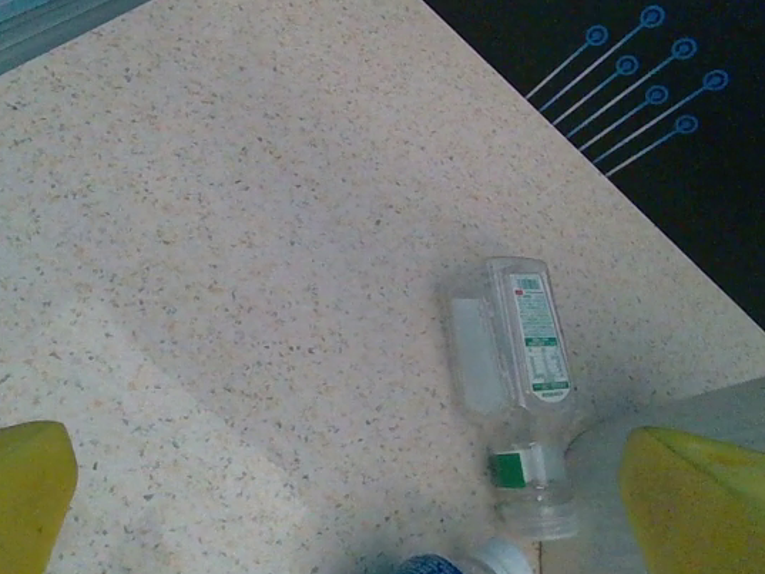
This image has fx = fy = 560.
- Would the gripper have to move left or right to meet the green-and-white label seen at column 547, row 378?
- Right
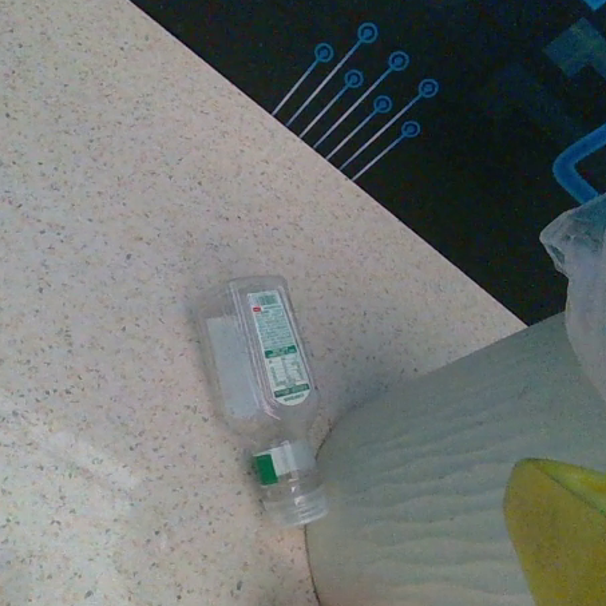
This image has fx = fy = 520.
- Would the gripper have to move left or right to meet the white-and-green label seen at column 277, row 340?
- Right
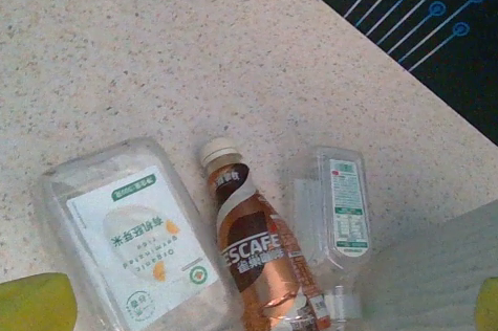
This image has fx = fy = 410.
- Would the gripper have to move left or right to meet the white-and-green label seen at column 350, row 234?
- Right
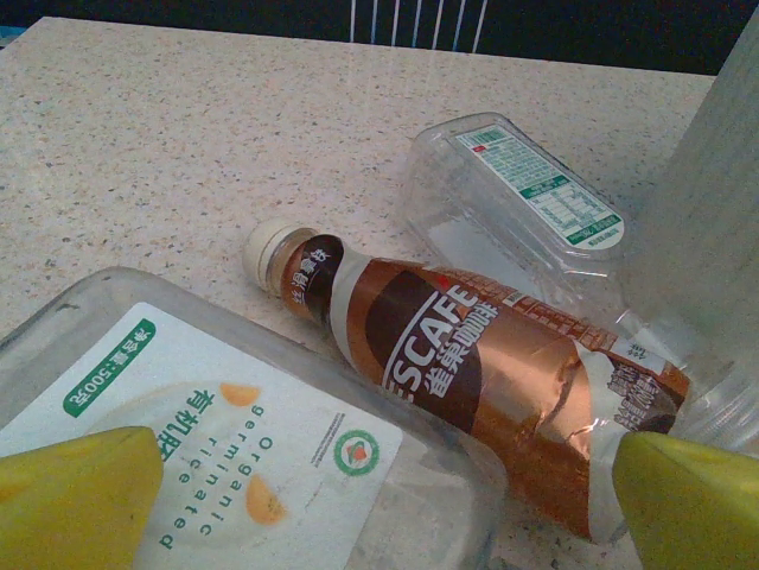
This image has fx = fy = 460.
- Would the gripper have to move left or right to meet the brown Nescafe bottle?
- Right
